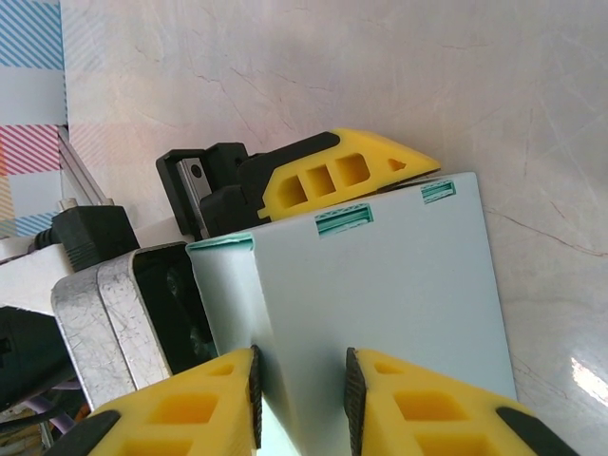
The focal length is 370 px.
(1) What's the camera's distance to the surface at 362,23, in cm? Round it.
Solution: 16 centimeters
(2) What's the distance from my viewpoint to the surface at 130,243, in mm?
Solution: 108 millimeters
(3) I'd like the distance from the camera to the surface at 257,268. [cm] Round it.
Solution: 8 centimeters
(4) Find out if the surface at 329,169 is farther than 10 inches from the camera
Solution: no
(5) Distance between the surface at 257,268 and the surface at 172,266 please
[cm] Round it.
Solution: 4 centimeters
